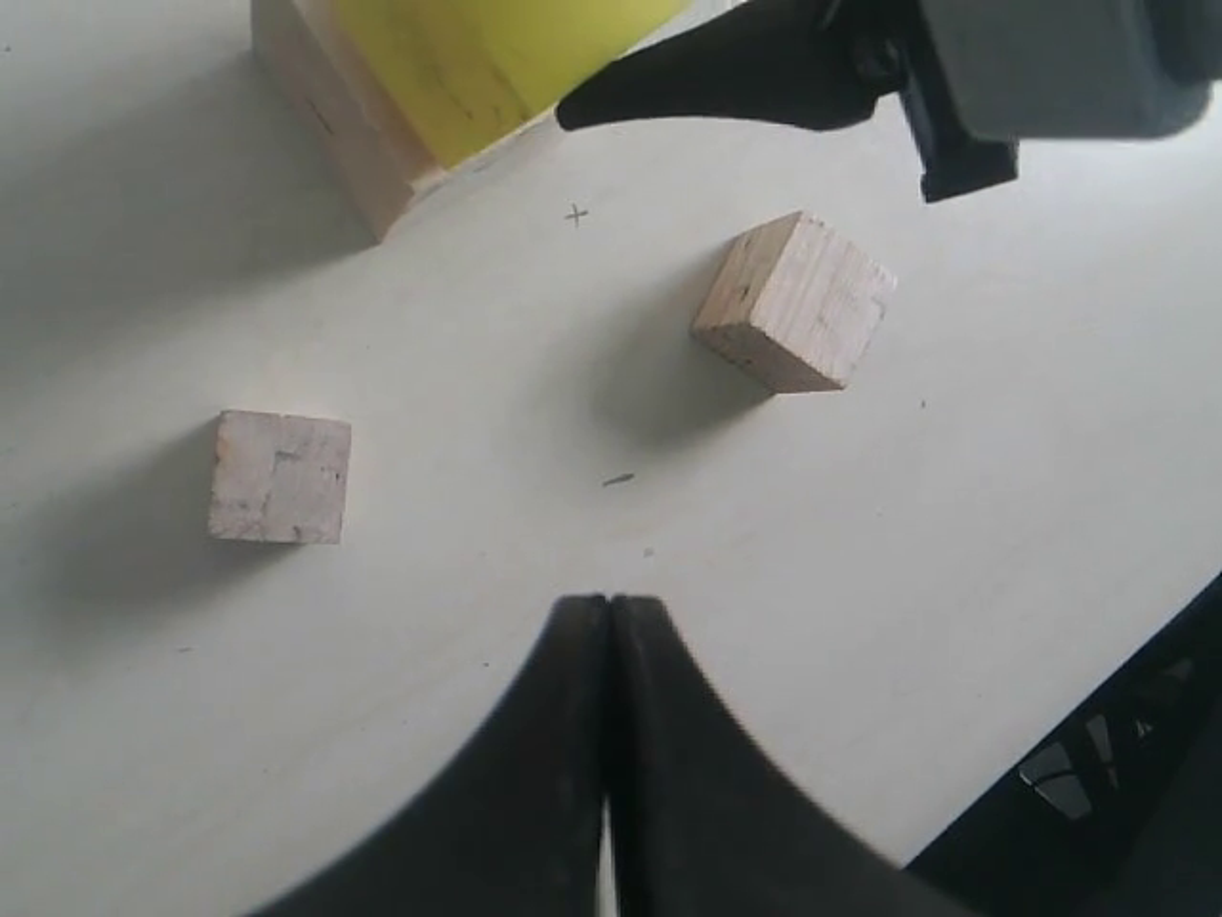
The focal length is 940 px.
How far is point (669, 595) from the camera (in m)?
0.38
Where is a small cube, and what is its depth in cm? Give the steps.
Pixel: (281, 467)
Endpoints: (274, 542), (286, 416)
Apparent size = √((286 - 274)² + (542 - 416)²) = 127 px
Real size ≈ 3.9 cm
Distance from the camera = focal length · real size / apparent size = 940 · 3.9 / 127 = 28.9 cm
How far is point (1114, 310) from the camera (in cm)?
46.2
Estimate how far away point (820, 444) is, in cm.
40.4
